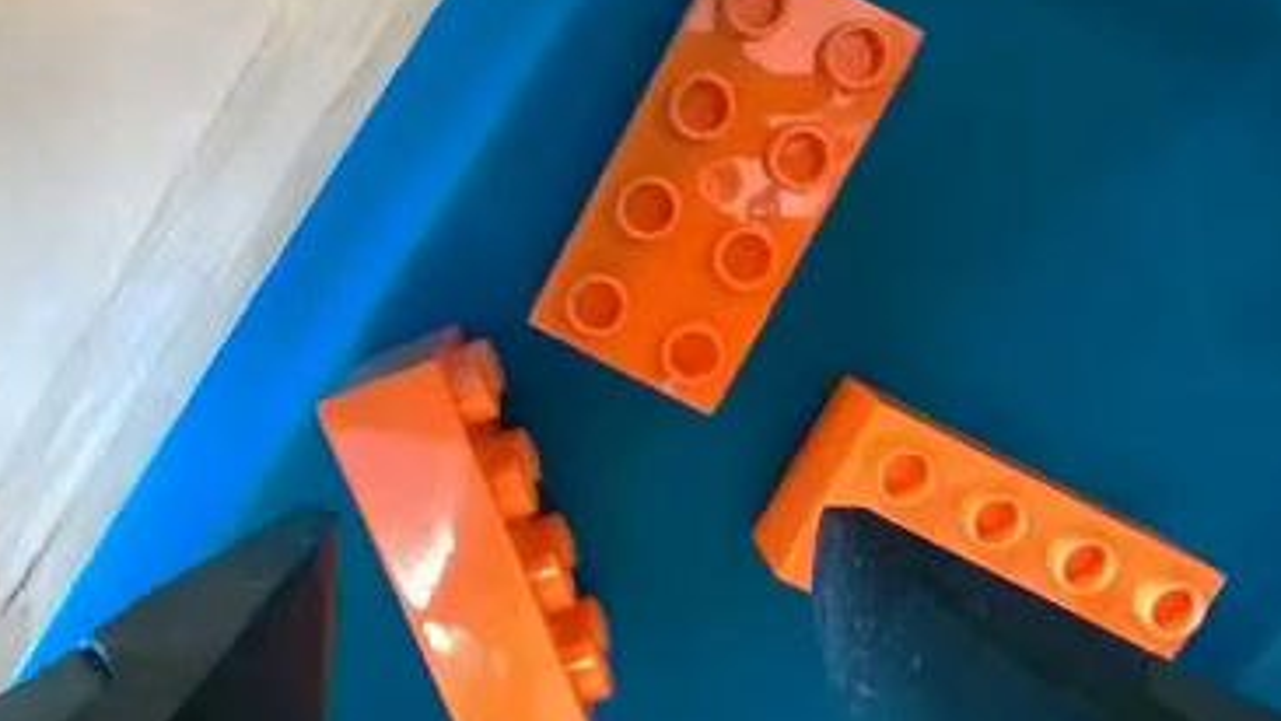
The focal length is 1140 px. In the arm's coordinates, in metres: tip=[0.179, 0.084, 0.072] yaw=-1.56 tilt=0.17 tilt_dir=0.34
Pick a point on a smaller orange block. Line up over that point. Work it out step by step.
Smaller orange block: pixel (442, 467)
Where the gripper would land: (583, 384)
Gap right in the picture ≈ -0.021 m
Gap up in the picture ≈ -0.007 m
Picture right, in the arm's axes = (cos(yaw), sin(yaw)) = (cos(-1.56), sin(-1.56)) = (0.011, -1.000)
Picture up, in the arm's axes = (-sin(yaw), cos(yaw)) = (1.000, 0.011)
Move = gap right × picture right + gap up × picture up = -0.021 × (0.011, -1.000) + (-0.007) × (1.000, 0.011) = (-0.007, 0.021) m
Goal = tip + move = (0.179, 0.084) + (-0.007, 0.021) = (0.172, 0.105) m
Length of the move = √((-0.007)² + 0.021²) = 0.022 m
Lined up to begin with (within 0.02 m)? 0.022 ≥ 0.02, so no
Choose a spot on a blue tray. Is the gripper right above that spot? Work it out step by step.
Blue tray: pixel (1198, 257)
Where the gripper would land: (583, 384)
Gap right in the picture ≈ 0.101 m
Gap up in the picture ≈ 0.022 m
Picture right, in the arm's axes = (cos(yaw), sin(yaw)) = (cos(-1.56), sin(-1.56)) = (0.011, -1.000)
Picture up, in the arm's axes = (-sin(yaw), cos(yaw)) = (1.000, 0.011)
Move = gap right × picture right + gap up × picture up = 0.101 × (0.011, -1.000) + 0.022 × (1.000, 0.011) = (0.023, -0.101) m
Goal = tip + move = (0.179, 0.084) + (0.023, -0.101) = (0.202, -0.017) m
Length of the move = √(0.023² + (-0.101)²) = 0.104 m
Lined up (within 0.02 m)? 0.104 ≥ 0.02, so no
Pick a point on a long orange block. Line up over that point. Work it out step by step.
Long orange block: pixel (785, 61)
Where the gripper would land: (583, 384)
Gap right in the picture ≈ 0.029 m
Gap up in the picture ≈ 0.052 m
Picture right, in the arm's axes = (cos(yaw), sin(yaw)) = (cos(-1.56), sin(-1.56)) = (0.011, -1.000)
Picture up, in the arm's axes = (-sin(yaw), cos(yaw)) = (1.000, 0.011)
Move = gap right × picture right + gap up × picture up = 0.029 × (0.011, -1.000) + 0.052 × (1.000, 0.011) = (0.052, -0.028) m
Goal = tip + move = (0.179, 0.084) + (0.052, -0.028) = (0.231, 0.056) m
Length of the move = √(0.052² + (-0.028)²) = 0.059 m
Lined up to begin with (within 0.02 m)? 0.059 ≥ 0.02, so no
